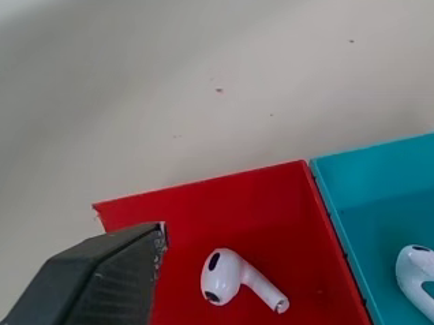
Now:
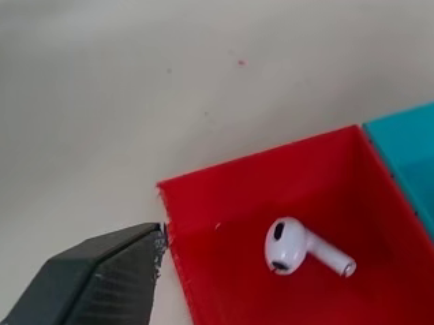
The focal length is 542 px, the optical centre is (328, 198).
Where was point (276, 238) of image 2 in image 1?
[210, 268]
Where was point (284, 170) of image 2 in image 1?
[227, 200]
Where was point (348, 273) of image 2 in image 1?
[281, 310]
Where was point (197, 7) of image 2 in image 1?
[186, 33]
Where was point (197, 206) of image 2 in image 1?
hidden
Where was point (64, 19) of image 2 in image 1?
[58, 37]
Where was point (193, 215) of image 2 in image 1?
hidden
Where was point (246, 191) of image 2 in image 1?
[187, 219]
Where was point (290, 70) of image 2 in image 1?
[264, 100]
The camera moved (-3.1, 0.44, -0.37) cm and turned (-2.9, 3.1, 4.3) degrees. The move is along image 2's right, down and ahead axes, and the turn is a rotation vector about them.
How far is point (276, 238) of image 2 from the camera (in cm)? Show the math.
In image 1: (210, 268)
Lens distortion: small
With the camera's turn undone = (210, 268) rotated by (2.9, -3.1, -4.3) degrees = (184, 251)
Disparity in x = 184 - 276 = -92 px
Pixels from centre = 184 - 328 = -144 px
Depth = (focal length · move right - pixels from centre · move ahead) / disparity = (542 · (-3.1) - (-144) · (-0.37)) / (-92) = (-1680.2 - 53.28) / (-92) = -1733.48 / (-92) = 18.8 cm
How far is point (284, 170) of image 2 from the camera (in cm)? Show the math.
In image 1: (227, 200)
Lens distortion: small
With the camera's turn undone = (227, 200) rotated by (2.9, -3.1, -4.3) degrees = (196, 181)
Disparity in x = 196 - 284 = -88 px
Pixels from centre = 196 - 328 = -132 px
Depth = (focal length · move right - pixels from centre · move ahead) / disparity = (542 · (-3.1) - (-132) · (-0.37)) / (-88) = (-1680.2 - 48.84) / (-88) = -1729.04 / (-88) = 19.6 cm
